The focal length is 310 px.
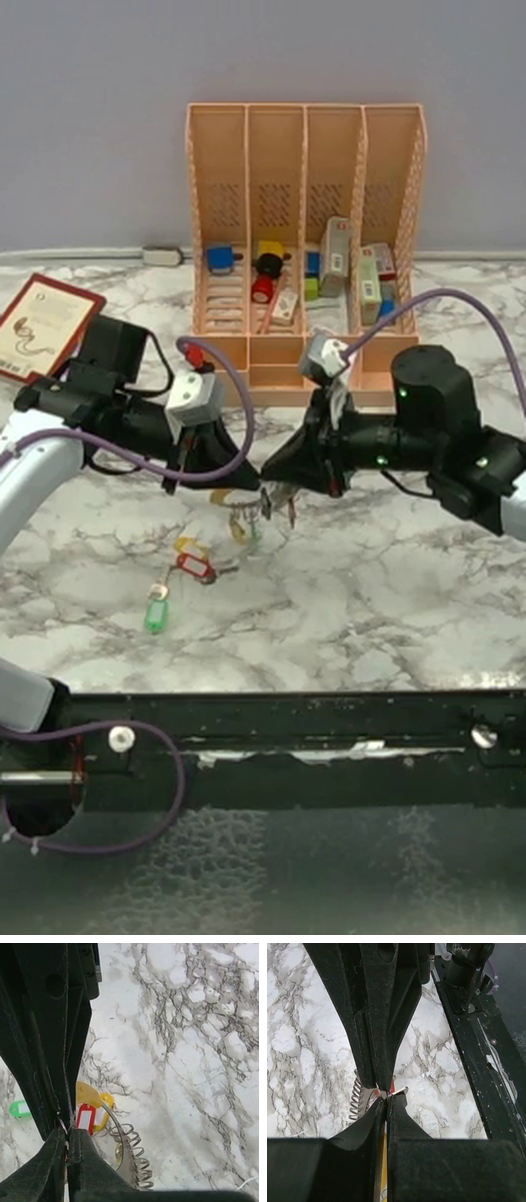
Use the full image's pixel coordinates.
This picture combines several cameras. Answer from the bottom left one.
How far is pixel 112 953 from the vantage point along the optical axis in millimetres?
501

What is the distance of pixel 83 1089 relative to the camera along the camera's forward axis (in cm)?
39.6

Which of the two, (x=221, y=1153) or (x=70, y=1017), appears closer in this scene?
(x=70, y=1017)

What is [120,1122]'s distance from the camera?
1.221 ft

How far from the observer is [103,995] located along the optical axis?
0.465m

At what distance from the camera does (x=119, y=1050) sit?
0.418 meters

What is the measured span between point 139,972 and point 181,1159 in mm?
278

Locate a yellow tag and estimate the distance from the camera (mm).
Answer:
(91, 1094), 391 mm

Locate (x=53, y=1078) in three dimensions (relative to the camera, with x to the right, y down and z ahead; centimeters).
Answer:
(-3.5, 0.3, 13.8)

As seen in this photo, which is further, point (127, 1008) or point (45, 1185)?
point (127, 1008)

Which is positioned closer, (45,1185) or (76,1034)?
(45,1185)

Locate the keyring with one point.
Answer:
[133,1159]

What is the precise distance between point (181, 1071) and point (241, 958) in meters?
0.191

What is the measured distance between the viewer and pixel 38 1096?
0.140 m

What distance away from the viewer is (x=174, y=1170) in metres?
0.341

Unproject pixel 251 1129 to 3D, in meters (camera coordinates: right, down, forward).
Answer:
(0.130, 0.062, 0.351)

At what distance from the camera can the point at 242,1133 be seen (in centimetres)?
35.1

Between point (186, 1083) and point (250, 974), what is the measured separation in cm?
17.9

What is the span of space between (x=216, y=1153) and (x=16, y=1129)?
0.242 m
